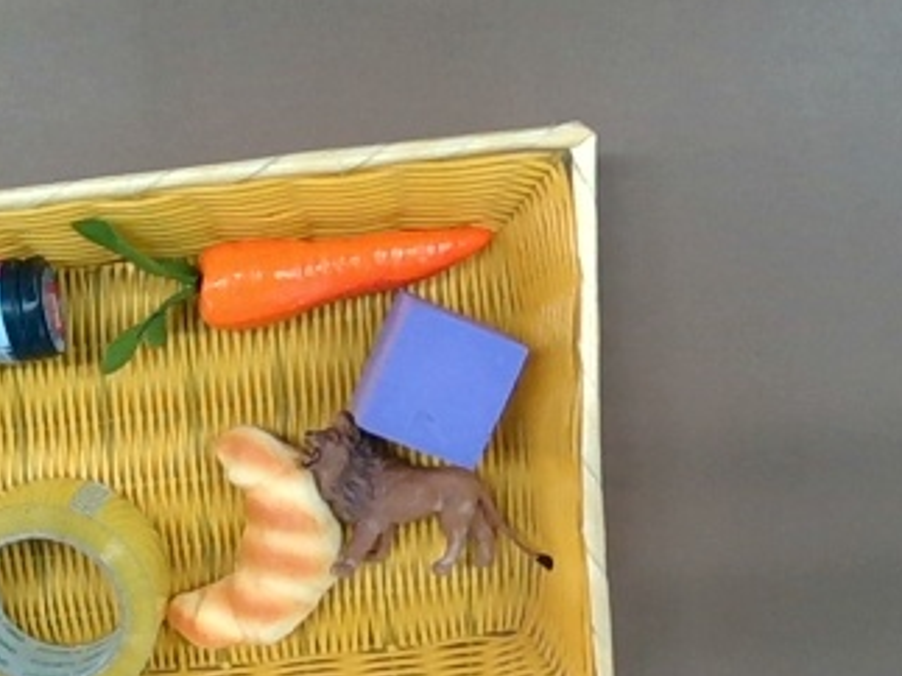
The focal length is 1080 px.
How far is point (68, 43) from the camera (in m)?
0.510
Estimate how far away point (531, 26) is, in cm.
51.4
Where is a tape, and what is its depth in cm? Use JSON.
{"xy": [12, 671], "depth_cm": 53.8}
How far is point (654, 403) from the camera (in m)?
0.557
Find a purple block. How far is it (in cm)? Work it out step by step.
Position in the image: (434, 386)
Edges: (372, 355), (501, 409)
Apparent size = sqrt((501 - 372)**2 + (409 - 355)**2) = 140 px
Physical size ~ 6.4 cm
Distance = focal length * physical size / apparent size = 1080 * 6.4 / 140 = 49.4 cm
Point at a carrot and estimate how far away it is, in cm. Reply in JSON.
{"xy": [249, 283], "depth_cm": 50.4}
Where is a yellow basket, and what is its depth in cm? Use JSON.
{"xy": [417, 666], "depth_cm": 57.4}
